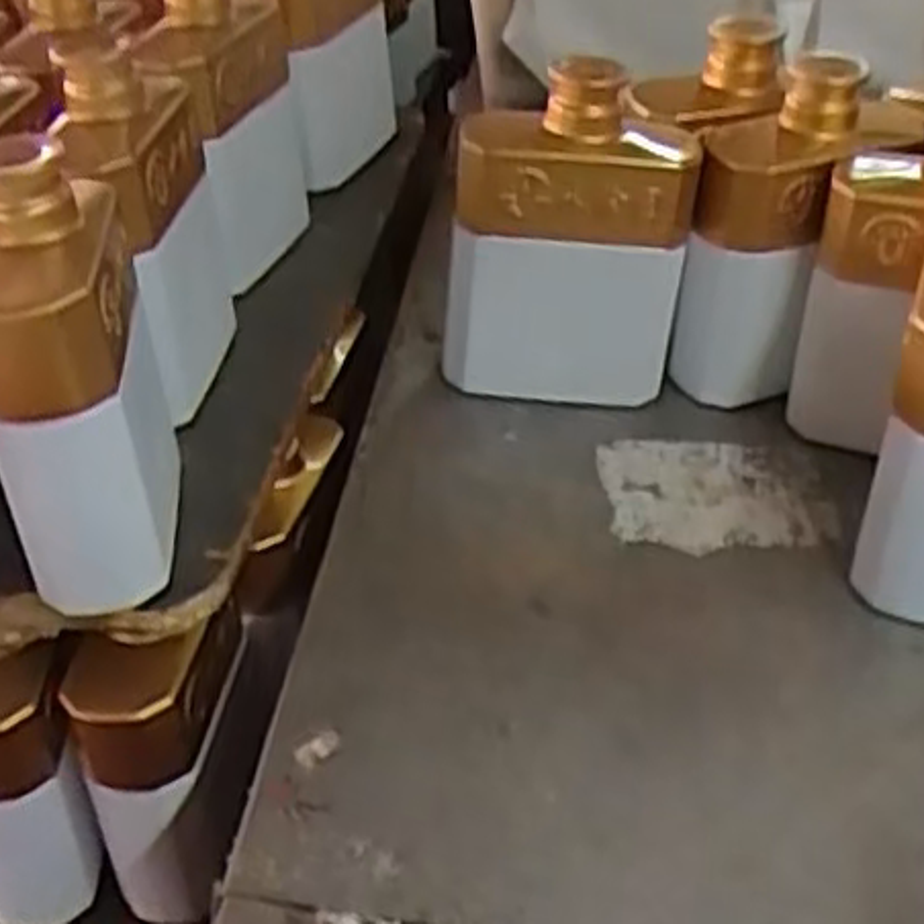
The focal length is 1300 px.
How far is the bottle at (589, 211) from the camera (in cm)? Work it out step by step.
Opposite edges: (571, 56), (571, 403)
Actual size ≈ 18.0 cm
Apparent size = 403 - 56 = 347 px
Distance = focal length * actual size / apparent size = 1300 * 18.0 / 347 = 67.4 cm
